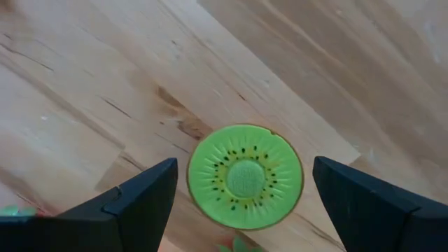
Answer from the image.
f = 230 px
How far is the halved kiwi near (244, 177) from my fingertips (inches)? roughly 0.5 inches
